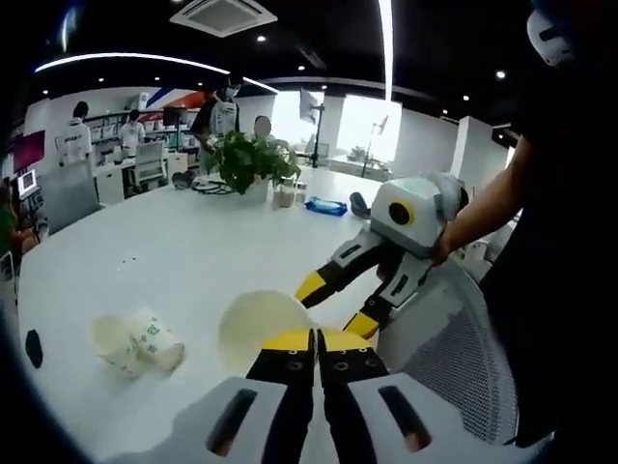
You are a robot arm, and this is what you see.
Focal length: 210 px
So how far away from us is the potted plant at pixel x=248, y=162 in this picture? Give it in meters. Format: JSON
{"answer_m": 0.709}
How much extra distance from the camera does the spot at x=272, y=111 have compared with the white table at pixel x=183, y=251? Give it in meters. Format: JSON
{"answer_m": 4.809}
If I'm looking through this camera, how far away is the spot at x=149, y=255? Give it in meters. Format: JSON
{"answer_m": 0.414}
In the actual world, the white table at pixel x=183, y=251 is how far from the potted plant at pixel x=248, y=162? Give it in meters. Format: JSON
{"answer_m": 0.408}
What is the distance between the camera and the spot at x=373, y=119? Give it in meters. Format: JSON
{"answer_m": 4.841}
So is the spot at x=322, y=108 further from the camera than 2.8 metres, would you say? Format: JSON
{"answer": false}
The spot at x=372, y=102 is how far from the camera? Give it in meters. Format: JSON
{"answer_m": 4.698}
